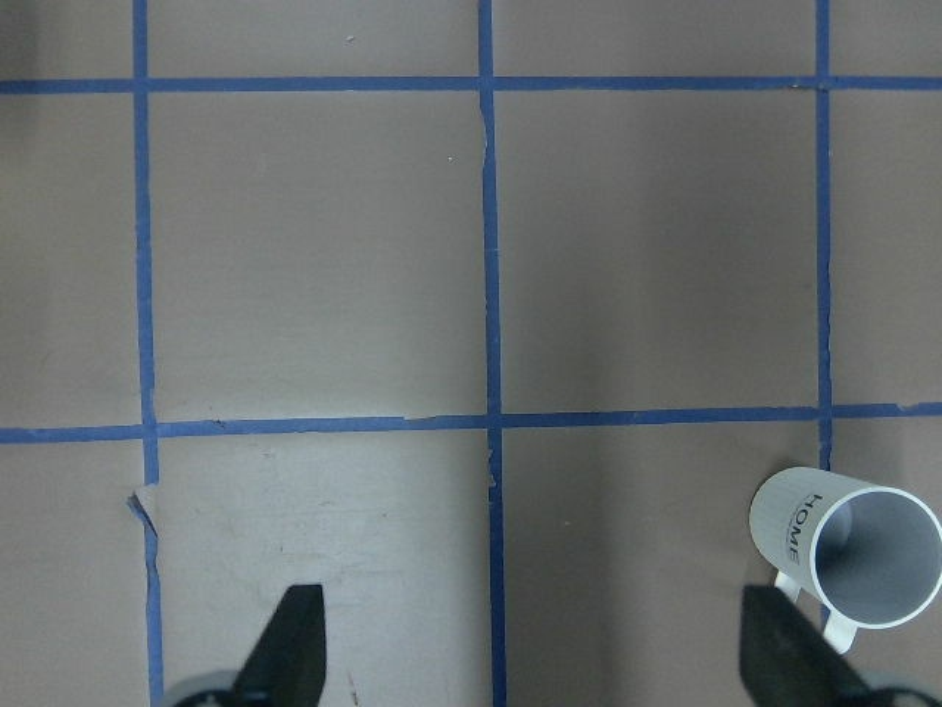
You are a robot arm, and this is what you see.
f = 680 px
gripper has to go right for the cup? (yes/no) yes
